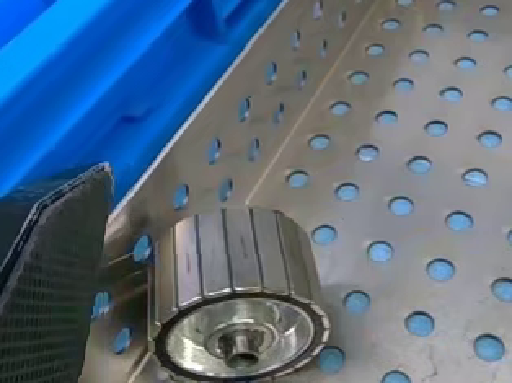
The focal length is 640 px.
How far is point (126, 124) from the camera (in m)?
0.18
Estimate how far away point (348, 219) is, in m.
0.17
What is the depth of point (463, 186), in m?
0.17
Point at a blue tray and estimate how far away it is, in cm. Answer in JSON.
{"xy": [100, 35], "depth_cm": 15.7}
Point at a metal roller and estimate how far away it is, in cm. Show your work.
Pixel: (237, 315)
Endpoints: (150, 295), (317, 295)
Apparent size = 317 - 150 = 167 px
Actual size ≈ 3.2 cm
Depth = focal length × actual size / apparent size = 640 × 3.2 / 167 = 12.3 cm
